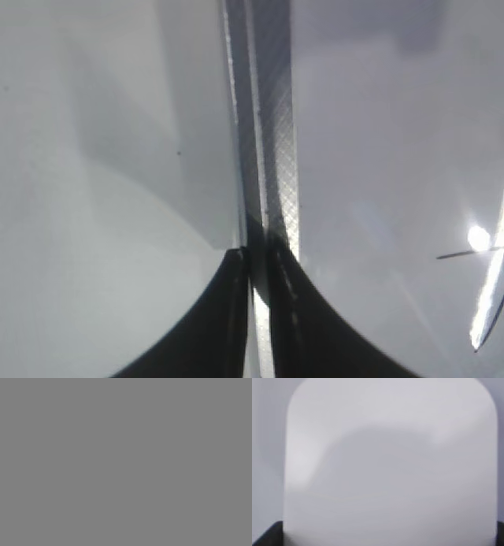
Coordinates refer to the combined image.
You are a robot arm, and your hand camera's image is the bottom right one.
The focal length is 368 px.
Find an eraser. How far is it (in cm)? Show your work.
Location: (390, 486)
Edge pixels: (284, 512), (496, 515)
Size in pixels = √((496 - 284)² + (515 - 512)²) = 212 px
Physical size ≈ 6.0 cm
Depth = focal length × physical size / size in pixels = 368 × 6.0 / 212 = 10.4 cm
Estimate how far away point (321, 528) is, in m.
0.104
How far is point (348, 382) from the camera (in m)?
0.105
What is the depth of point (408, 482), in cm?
10.4
